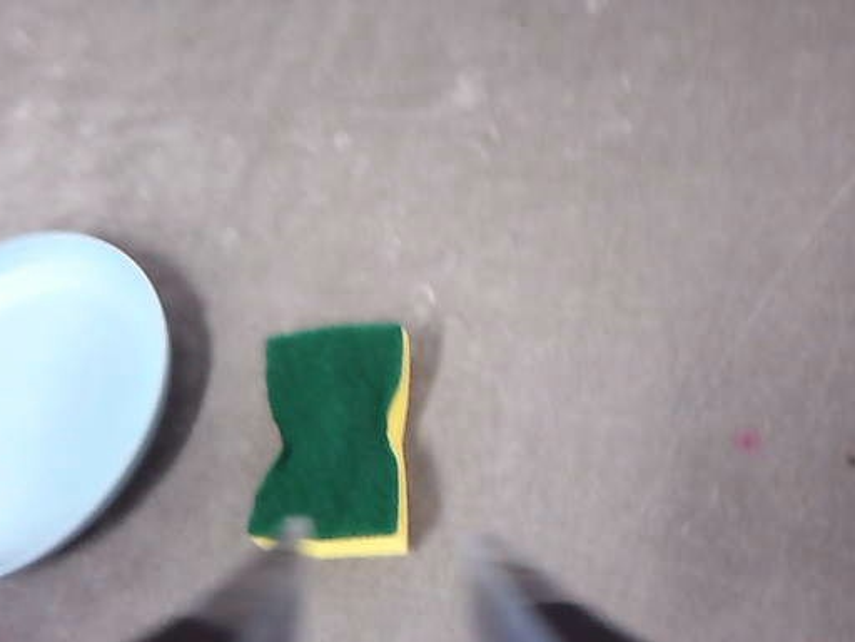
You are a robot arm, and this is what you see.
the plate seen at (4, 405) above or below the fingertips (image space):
Above.
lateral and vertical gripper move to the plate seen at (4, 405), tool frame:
21.3 cm to the left, 8.4 cm down.
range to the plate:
42.3 cm.
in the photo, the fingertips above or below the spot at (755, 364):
Below.
